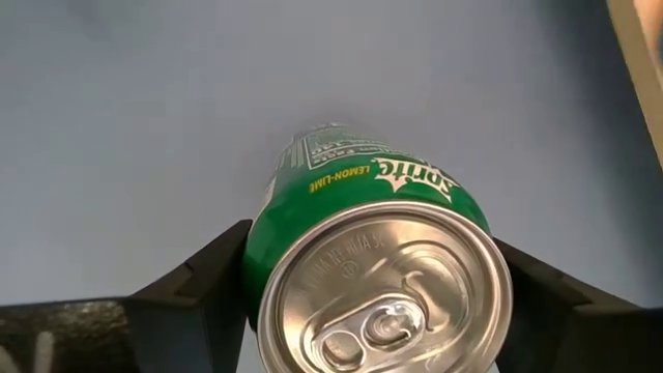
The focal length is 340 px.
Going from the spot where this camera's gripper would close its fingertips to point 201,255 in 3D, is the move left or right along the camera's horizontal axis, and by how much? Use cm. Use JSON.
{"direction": "left", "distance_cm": 4.3}

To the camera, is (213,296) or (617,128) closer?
(213,296)

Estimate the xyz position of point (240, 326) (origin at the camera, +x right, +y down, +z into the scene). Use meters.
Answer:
(-0.023, 0.034, 0.081)

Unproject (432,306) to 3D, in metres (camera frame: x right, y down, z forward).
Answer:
(0.021, 0.025, 0.072)

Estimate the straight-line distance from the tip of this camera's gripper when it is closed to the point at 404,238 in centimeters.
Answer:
4.1

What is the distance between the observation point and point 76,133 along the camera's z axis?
16.7 cm

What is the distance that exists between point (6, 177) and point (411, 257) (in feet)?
0.685

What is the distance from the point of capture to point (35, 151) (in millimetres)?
168

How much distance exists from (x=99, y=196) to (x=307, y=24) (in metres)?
0.138

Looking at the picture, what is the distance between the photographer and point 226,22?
16.4 cm

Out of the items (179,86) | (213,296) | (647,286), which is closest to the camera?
(213,296)

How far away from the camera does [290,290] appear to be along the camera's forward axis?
6.9 cm

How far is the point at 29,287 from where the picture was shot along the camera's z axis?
177mm

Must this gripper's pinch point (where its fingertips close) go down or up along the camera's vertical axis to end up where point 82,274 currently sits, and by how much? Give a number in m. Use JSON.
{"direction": "down", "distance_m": 0.027}

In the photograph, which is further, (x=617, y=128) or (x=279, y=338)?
(x=617, y=128)

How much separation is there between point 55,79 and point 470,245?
7.91 inches

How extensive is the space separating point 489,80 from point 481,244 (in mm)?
137

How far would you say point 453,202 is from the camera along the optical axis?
0.071m

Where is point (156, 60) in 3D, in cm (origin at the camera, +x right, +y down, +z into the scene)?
(-8.9, -6.3, 16.5)

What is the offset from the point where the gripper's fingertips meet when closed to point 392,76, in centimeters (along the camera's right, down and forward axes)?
(1.8, -7.7, 6.5)

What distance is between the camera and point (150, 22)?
0.162 m

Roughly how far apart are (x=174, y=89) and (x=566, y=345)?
181 mm

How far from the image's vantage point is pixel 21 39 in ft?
0.522

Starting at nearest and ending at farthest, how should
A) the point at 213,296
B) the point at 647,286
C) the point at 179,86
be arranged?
the point at 213,296 < the point at 179,86 < the point at 647,286

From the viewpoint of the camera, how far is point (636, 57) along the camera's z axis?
14.8 centimetres

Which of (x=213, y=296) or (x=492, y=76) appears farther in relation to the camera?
(x=492, y=76)

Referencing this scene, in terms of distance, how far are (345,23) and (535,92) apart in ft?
0.356
